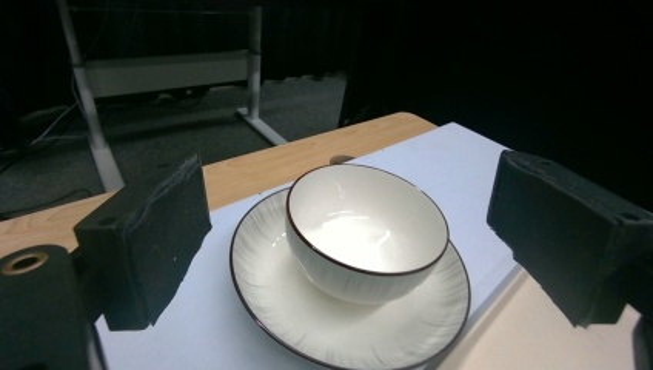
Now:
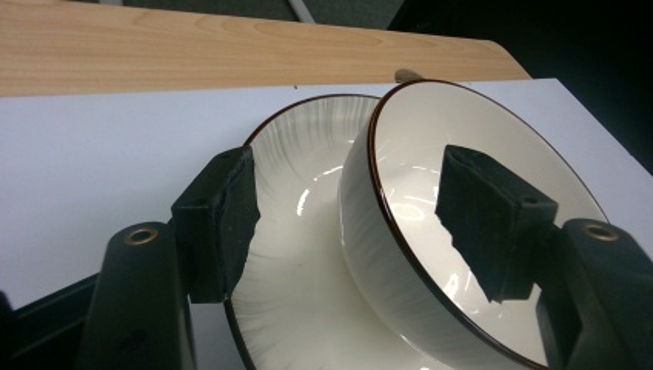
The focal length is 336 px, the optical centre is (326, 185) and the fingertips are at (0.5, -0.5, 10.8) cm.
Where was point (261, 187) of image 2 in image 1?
[249, 251]
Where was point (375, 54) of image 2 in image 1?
[312, 154]
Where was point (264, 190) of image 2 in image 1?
[251, 252]
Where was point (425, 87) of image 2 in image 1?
[318, 171]
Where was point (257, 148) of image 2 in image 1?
[242, 231]
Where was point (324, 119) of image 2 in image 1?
[278, 205]
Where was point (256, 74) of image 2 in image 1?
[234, 194]
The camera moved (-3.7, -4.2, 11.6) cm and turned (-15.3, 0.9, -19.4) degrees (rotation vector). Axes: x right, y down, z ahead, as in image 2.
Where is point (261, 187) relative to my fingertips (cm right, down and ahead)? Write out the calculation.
Match in image 1: (249, 251)
Lens distortion: small
Corrected for the turn = (249, 251) rotated by (15.3, -0.9, 19.4) degrees = (242, 132)
Shift in y = 132 - 187 = -55 px
Pixels from centre = 132 - 185 = -53 px
Depth = (focal length * move down - pixels from centre * move ahead) / shift = (336 * (-4.2) - (-53) * 11.6) / (-55) = (-1411.2 - (-614.8)) / (-55) = -796.4 / (-55) = 14.5 cm
Right of the camera = (x - centre x) * depth / focal length = (261 - 326) * 14.5 / 336 = -2.8 cm
Down from the camera = (y - centre y) * depth / focal length = (187 - 185) * 14.5 / 336 = 0.1 cm
From the fingertips = (right, down, depth) - fingertips = (-2.8, 0.1, 14.5) - (0.5, -0.5, 10.8) = (-3.3, 0.6, 3.7) cm
Between the fingers? no
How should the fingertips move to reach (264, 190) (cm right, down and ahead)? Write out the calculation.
Match in image 1: (251, 252)
Lens distortion: small
Corrected for the turn = (251, 252) rotated by (15.3, -0.9, 19.4) degrees = (243, 134)
Shift in y = 134 - 190 = -56 px
Pixels from centre = 134 - 185 = -51 px
Depth = (focal length * move down - pixels from centre * move ahead) / shift = (336 * (-4.2) - (-51) * 11.6) / (-56) = (-1411.2 - (-591.6)) / (-56) = -819.6 / (-56) = 14.6 cm
Right of the camera = (x - centre x) * depth / focal length = (264 - 326) * 14.6 / 336 = -2.7 cm
Down from the camera = (y - centre y) * depth / focal length = (190 - 185) * 14.6 / 336 = 0.2 cm
From the fingertips = (right, down, depth) - fingertips = (-2.7, 0.2, 14.6) - (0.5, -0.5, 10.8) = (-3.2, 0.7, 3.8) cm
Between the fingers? no
